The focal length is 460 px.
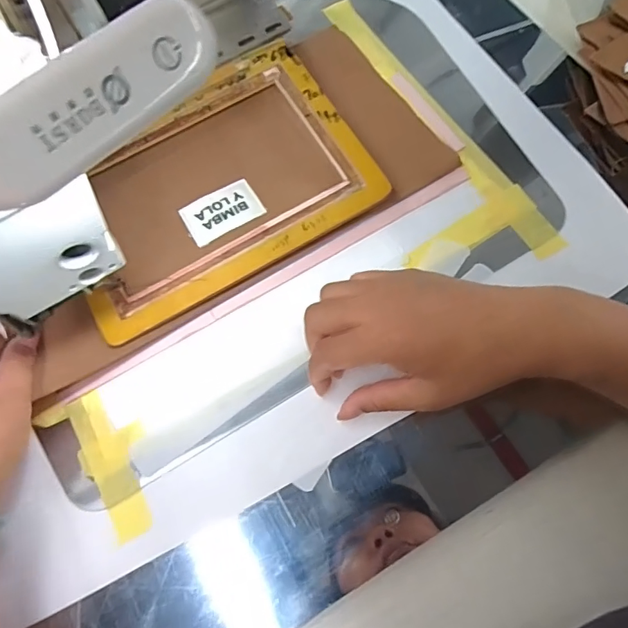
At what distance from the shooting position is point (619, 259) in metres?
0.324

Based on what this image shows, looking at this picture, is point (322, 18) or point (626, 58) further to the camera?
point (322, 18)

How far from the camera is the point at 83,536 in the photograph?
290mm

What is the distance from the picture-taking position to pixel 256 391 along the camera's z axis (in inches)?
12.76

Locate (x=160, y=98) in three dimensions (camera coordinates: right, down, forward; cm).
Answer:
(-5.2, -7.3, 15.6)

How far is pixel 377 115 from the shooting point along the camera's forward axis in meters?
0.381

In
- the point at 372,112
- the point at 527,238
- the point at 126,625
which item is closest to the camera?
the point at 126,625

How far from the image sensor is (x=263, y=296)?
0.337 metres

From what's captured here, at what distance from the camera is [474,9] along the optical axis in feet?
1.359

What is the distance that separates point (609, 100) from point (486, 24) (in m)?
0.131

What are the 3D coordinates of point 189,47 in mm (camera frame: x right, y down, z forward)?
(-43, -91, 158)

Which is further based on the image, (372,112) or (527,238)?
(372,112)

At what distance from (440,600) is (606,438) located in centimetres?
15.5

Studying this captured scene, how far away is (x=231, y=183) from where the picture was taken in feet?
1.197

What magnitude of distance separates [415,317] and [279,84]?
0.239 meters

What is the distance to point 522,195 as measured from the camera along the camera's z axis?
347 millimetres

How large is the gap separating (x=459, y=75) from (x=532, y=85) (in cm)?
17.9

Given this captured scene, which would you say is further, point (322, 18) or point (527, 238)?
point (322, 18)

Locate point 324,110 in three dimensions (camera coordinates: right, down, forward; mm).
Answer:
(9, -159, 360)

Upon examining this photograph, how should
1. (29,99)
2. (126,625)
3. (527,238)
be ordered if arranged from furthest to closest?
(527,238) > (126,625) > (29,99)

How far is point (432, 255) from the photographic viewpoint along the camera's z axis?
0.338 meters

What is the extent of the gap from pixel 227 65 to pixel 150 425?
11.13 inches

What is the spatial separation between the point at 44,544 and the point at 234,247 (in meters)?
0.225
